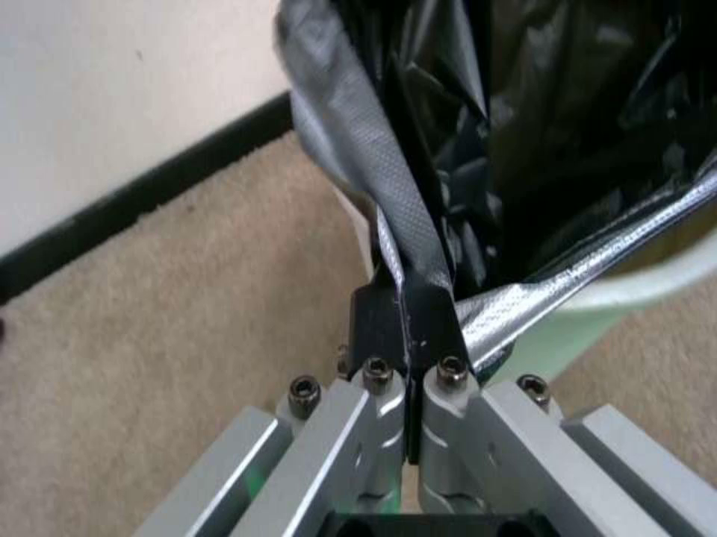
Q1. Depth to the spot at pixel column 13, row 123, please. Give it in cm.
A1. Estimated at 41.8 centimeters.

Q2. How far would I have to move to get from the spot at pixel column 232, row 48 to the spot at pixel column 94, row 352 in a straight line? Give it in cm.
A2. 35.2 centimeters or so.

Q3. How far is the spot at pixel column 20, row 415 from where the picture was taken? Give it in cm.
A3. Approximately 45.3 centimeters.

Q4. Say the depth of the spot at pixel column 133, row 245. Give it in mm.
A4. 539 millimeters.

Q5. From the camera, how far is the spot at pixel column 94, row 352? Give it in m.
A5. Around 0.475 meters.

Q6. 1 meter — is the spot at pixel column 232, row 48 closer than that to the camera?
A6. yes

